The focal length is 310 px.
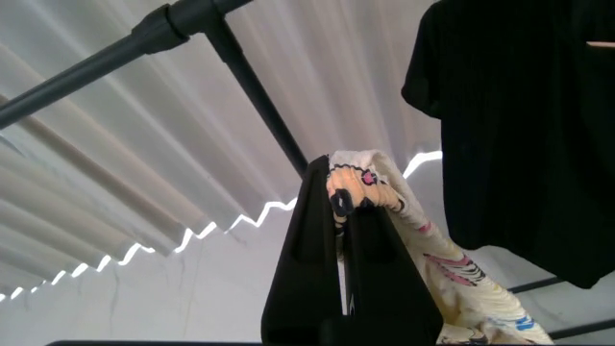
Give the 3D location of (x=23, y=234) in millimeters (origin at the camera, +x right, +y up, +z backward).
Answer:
(-1346, -278, -1483)

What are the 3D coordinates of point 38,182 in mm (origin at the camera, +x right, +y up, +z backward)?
(-1058, -20, -1232)

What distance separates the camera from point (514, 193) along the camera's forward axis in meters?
0.592

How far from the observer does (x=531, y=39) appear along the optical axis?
0.385 m

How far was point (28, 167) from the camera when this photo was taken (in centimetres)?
115.9

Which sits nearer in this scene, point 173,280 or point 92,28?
point 92,28

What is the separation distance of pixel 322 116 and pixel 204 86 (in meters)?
0.452

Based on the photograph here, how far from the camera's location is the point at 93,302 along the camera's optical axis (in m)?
1.697

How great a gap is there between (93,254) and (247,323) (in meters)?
1.016

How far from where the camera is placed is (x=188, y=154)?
1.281 m

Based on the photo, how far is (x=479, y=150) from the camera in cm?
56.5

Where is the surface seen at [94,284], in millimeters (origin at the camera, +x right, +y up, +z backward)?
(-1196, -611, -1766)

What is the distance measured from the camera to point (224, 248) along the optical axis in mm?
1588

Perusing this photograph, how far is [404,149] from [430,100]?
85.4 cm

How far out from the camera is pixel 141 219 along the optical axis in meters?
1.433

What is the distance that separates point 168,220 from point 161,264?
262mm

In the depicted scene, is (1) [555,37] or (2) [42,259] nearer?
(1) [555,37]

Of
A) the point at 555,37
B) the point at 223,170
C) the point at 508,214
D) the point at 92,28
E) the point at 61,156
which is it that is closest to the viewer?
the point at 555,37

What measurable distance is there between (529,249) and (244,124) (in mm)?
971

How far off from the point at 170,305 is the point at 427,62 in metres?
1.536

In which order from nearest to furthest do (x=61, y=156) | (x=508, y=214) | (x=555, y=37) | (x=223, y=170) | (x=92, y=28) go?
1. (x=555, y=37)
2. (x=508, y=214)
3. (x=92, y=28)
4. (x=61, y=156)
5. (x=223, y=170)

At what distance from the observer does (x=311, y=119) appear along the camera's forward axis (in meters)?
1.241
